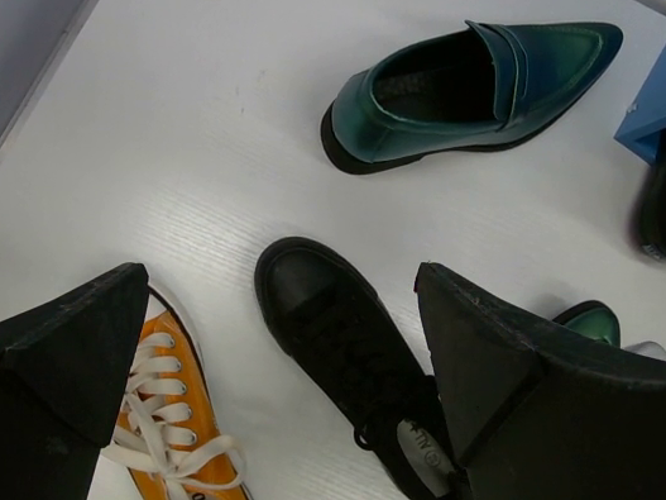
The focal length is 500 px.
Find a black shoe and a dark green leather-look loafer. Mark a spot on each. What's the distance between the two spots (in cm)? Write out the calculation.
Black shoe: at (326, 315), depth ≈ 37.7 cm
Dark green leather-look loafer: at (483, 87), depth ≈ 40.9 cm
Difference in the image plane ≈ 22.5 cm
Depth difference = 40.9 - 37.7 = 3.2 cm
Distance = √(difference in the image plane² + depth difference²) = √(22.5² + 3.2²) = 22.7 cm
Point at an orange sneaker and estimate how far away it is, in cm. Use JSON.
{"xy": [186, 467], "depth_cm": 32.2}
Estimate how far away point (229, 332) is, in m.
0.414
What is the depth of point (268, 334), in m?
0.418
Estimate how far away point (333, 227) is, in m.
0.440
